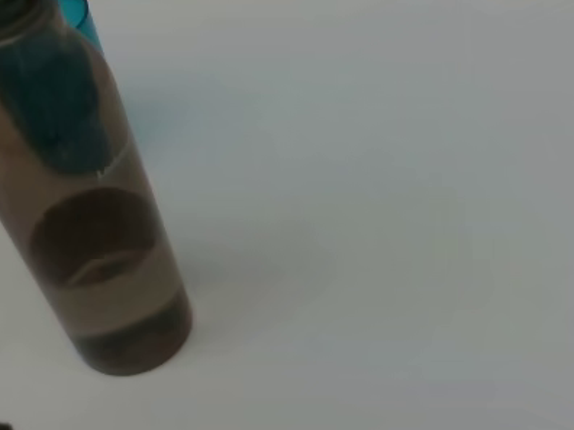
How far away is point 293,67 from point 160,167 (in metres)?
0.118

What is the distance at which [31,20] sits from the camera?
303mm

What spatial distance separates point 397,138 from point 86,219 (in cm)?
23.7

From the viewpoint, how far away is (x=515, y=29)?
59.3 cm

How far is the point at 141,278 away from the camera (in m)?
0.394

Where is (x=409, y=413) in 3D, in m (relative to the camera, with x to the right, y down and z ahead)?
(0.057, 0.093, 0.410)

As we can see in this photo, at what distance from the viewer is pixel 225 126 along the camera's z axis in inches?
21.68

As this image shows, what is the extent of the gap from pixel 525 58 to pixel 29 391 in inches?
14.33

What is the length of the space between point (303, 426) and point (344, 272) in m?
0.092

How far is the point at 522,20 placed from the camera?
59.9cm

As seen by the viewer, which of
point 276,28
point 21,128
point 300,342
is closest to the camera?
point 21,128

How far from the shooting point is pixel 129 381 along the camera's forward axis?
1.428 ft

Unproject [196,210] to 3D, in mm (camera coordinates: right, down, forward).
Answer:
(-51, -2, 506)

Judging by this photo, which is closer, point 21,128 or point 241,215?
point 21,128

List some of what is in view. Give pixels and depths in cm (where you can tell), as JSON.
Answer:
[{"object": "teal cup", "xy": [80, 18]}, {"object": "bottle", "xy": [63, 178], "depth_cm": 33.3}]

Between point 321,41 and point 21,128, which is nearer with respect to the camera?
point 21,128

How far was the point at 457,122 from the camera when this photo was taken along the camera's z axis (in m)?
0.538

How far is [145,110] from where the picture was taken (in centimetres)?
56.5
